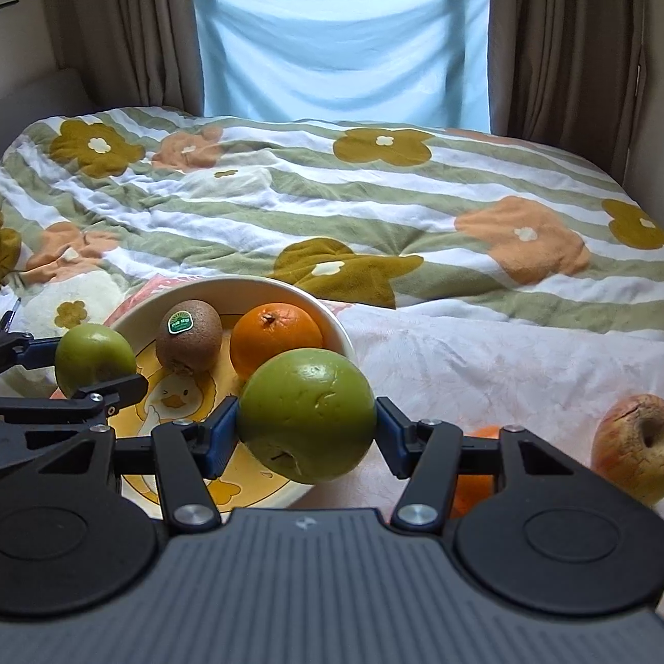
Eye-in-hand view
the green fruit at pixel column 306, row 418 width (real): 0.046 m.
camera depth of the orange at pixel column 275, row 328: 0.234 m.
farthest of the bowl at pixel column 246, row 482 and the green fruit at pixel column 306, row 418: The bowl.
